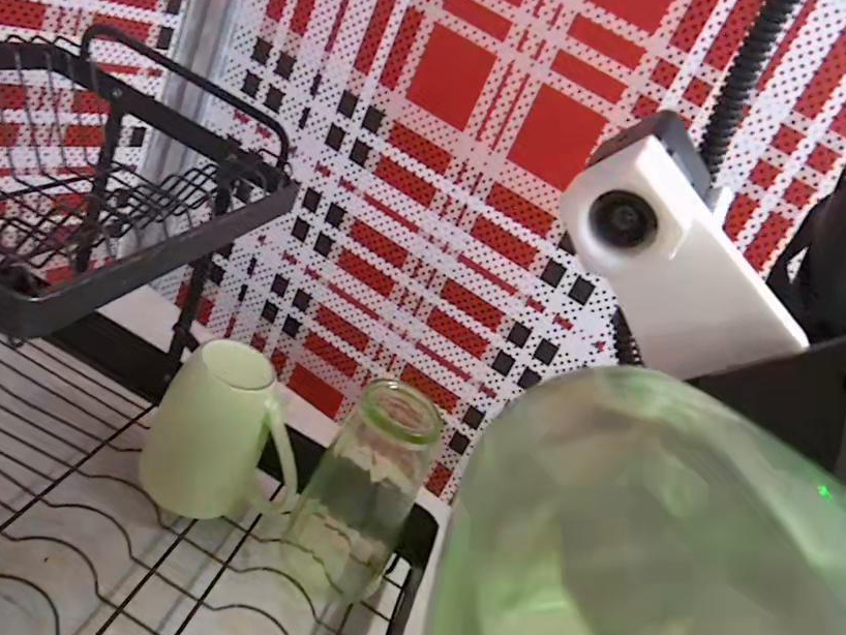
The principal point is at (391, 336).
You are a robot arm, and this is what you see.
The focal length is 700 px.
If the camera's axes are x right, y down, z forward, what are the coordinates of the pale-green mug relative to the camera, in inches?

(-5.0, 1.9, 18.8)

